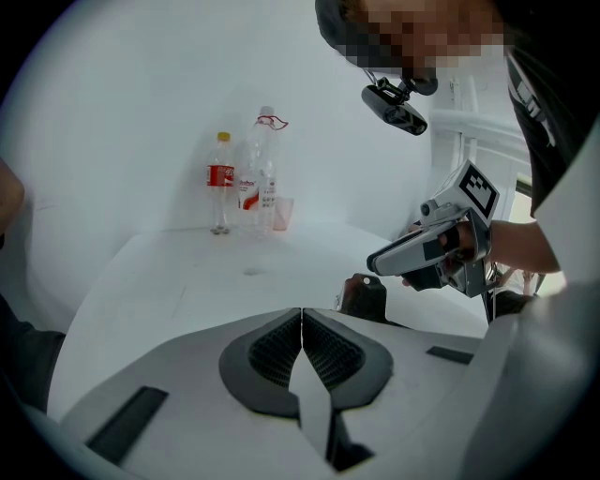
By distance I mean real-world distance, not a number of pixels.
- pixel column 287, row 160 ↔ pixel column 262, row 214 distance: 22 centimeters
- pixel column 433, row 232 ↔ pixel column 354, row 235 distance: 40 centimeters
- pixel column 196, row 129 ↔ pixel column 358, row 155 distance: 62 centimeters
- foreground pick, pixel column 433, row 232 vs pixel column 354, row 235: Pixel column 433, row 232
